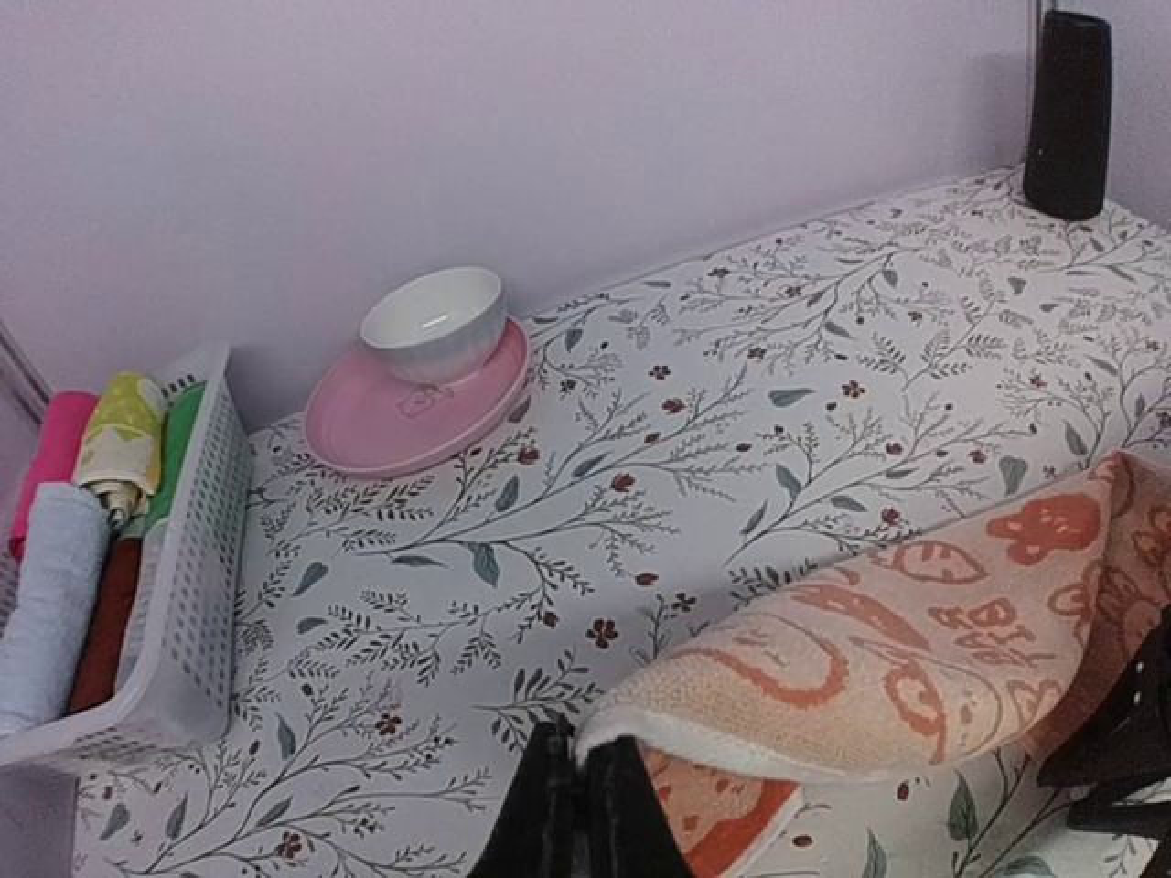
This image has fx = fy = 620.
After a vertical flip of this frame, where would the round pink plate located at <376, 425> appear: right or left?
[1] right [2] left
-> [2] left
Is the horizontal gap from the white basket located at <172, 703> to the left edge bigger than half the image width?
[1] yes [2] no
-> [2] no
